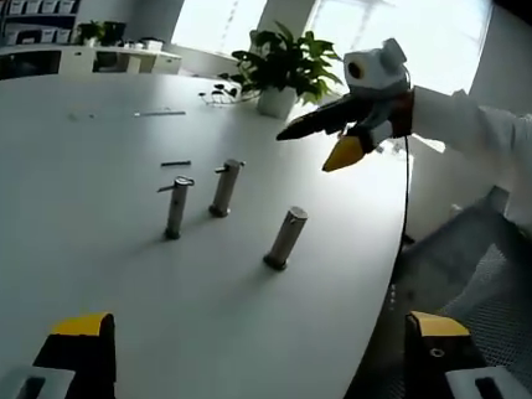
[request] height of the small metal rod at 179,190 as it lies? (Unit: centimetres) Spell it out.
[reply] six centimetres
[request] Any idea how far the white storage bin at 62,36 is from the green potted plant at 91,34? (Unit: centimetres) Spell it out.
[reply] one hundred ninety-seven centimetres
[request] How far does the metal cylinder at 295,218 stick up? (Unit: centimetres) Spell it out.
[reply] seven centimetres
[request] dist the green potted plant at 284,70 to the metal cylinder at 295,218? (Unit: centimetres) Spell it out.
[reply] seventy-seven centimetres
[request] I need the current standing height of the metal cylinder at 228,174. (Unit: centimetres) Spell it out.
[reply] seven centimetres
